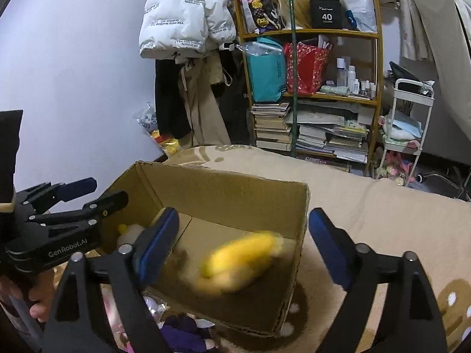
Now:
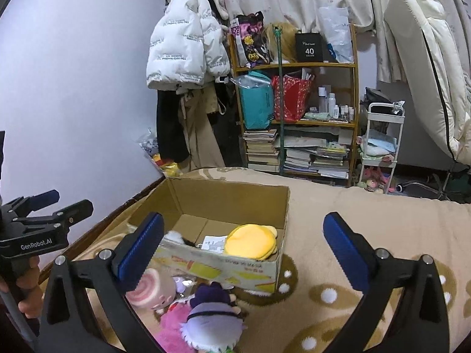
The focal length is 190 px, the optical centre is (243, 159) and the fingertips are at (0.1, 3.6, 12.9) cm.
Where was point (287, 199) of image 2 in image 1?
[305, 203]
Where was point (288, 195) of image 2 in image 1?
[307, 198]
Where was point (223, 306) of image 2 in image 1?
out of view
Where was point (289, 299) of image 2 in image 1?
[291, 346]
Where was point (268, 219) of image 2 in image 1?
[276, 225]
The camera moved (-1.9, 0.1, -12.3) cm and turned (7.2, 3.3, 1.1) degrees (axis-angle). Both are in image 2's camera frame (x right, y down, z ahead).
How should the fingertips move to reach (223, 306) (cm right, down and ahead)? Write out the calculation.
Match in image 1: out of view, so can't triangulate
Depth by eye ≈ 18.4 cm
Right of the camera ≈ -2.6 cm
Down from the camera ≈ 18.6 cm
From the fingertips = (right, down, depth) − fingertips = (-2.6, 18.6, 18.4) − (0.1, 3.6, 12.9) = (-2.7, 15.0, 5.5) cm
If I closed now, would that point be between the fingertips? no
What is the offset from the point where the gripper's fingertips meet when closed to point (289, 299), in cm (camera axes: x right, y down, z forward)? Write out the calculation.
Match in image 1: (291, 346)
Lens distortion: too large to triangulate
Depth by eye ≈ 22.4 cm
Right of the camera ≈ 6.8 cm
Down from the camera ≈ 21.3 cm
From the fingertips = (right, down, depth) − fingertips = (6.8, 21.3, 22.4) − (0.1, 3.6, 12.9) = (6.7, 17.7, 9.5) cm
If I closed now, would that point be between the fingertips? no
